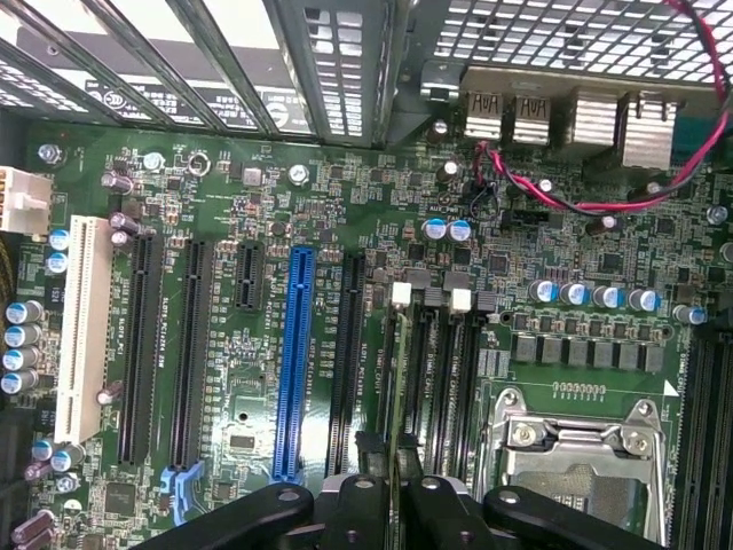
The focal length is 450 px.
Of the processor socket @ 578,458 and point 34,80, the more distant from the viewpoint is the processor socket @ 578,458.
From the look of it, point 601,486 is one hundred eighty-one millimetres from the camera.
The camera depth at point 656,363 is one hundred eighty millimetres.
